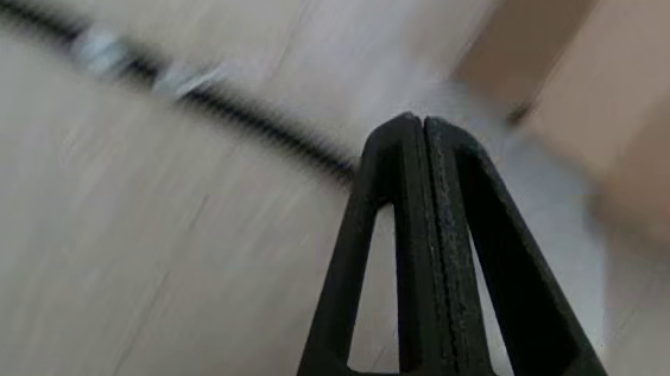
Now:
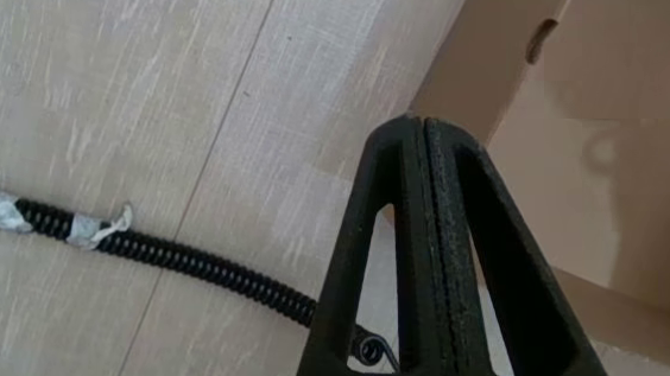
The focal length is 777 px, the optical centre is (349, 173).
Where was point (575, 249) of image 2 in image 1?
[649, 159]
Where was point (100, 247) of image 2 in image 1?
[182, 102]
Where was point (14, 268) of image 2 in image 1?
[100, 110]
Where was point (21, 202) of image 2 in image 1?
[113, 45]
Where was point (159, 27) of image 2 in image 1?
out of view
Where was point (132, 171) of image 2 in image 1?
[223, 30]
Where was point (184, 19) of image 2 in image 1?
out of view
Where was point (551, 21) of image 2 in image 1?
out of view
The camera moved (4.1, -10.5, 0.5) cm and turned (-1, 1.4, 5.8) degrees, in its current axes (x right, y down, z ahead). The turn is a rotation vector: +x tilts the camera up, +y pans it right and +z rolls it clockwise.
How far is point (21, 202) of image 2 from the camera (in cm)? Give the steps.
Same point in image 1: (113, 45)
Lens distortion: small
Without the rotation = (113, 45) rotated by (1, -1.4, -5.8) degrees = (79, 56)
Disparity in y = 56 - 202 = -146 px
Pixels from centre = 56 - 173 = -117 px
Depth = (focal length × move down - pixels from centre × move ahead) / disparity = (777 × (-10.5) - (-117) × 0.5) / (-146) = (-8158.5 - (-58.5)) / (-146) = -8100 / (-146) = 55.5 cm
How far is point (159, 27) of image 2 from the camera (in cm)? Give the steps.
Same point in image 1: out of view, so can't triangulate
Depth by eye ≈ 54.1 cm
